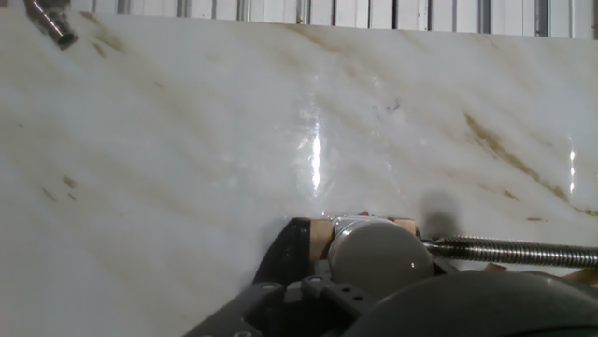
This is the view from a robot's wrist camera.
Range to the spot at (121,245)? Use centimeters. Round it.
Approximately 30cm.
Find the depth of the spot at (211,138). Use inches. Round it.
Approximately 12in.
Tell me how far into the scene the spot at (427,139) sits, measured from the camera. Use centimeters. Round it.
Approximately 32cm.
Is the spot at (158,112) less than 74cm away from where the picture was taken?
Yes.
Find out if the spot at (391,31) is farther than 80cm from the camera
No.
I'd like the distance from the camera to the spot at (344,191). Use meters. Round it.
Approximately 0.31m.
